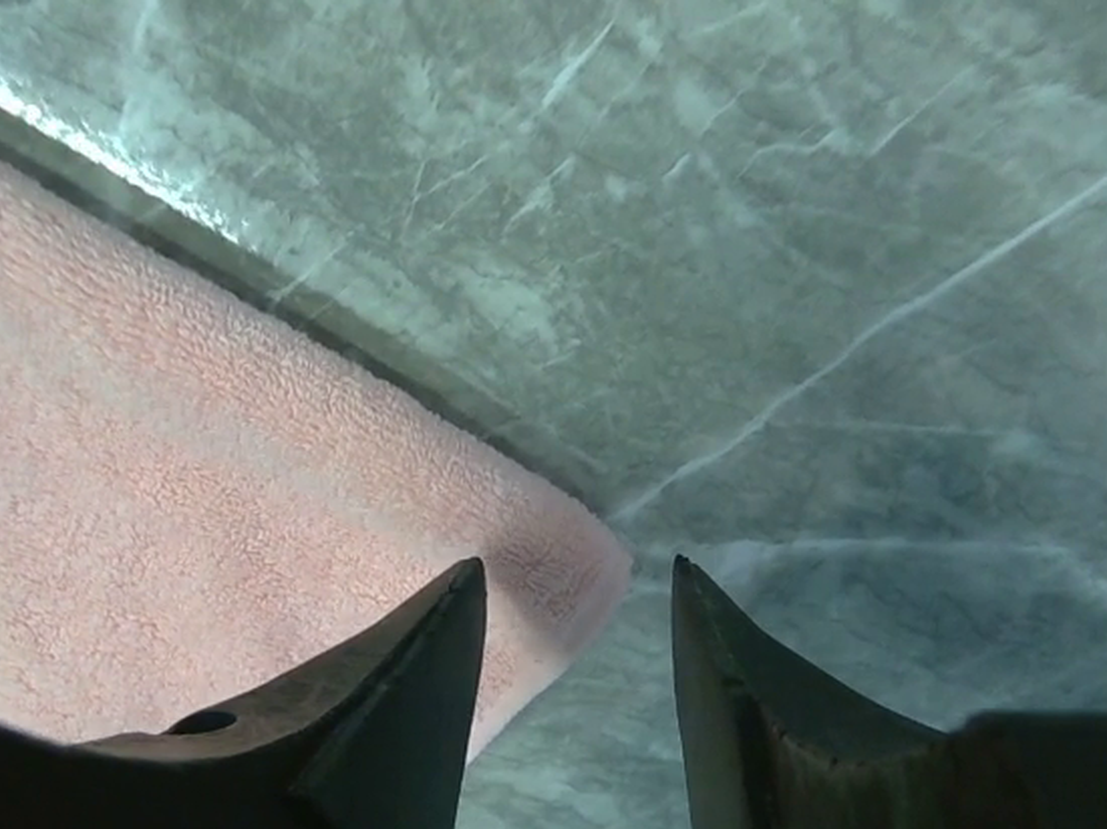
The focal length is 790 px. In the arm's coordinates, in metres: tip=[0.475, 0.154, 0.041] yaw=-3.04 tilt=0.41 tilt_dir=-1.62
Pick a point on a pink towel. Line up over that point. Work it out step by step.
Pink towel: at (192, 498)
Where the gripper would land: (572, 510)
Error right in the picture ≈ -0.079 m
Error up in the picture ≈ 0.006 m
Picture right, in the arm's axes = (cos(yaw), sin(yaw)) = (cos(-3.04), sin(-3.04)) = (-0.995, -0.101)
Picture up, in the arm's axes = (-sin(yaw), cos(yaw)) = (0.101, -0.995)
Move = error right × picture right + error up × picture up = -0.079 × (-0.995, -0.101) + 0.006 × (0.101, -0.995) = (0.079, 0.002) m
New position = tip + move = (0.475, 0.154) + (0.079, 0.002) = (0.554, 0.156) m
Distance to move = √(0.079² + 0.002²) = 0.079 m
Lined up before the move (within 0.02 m)? 0.079 ≥ 0.02, so no
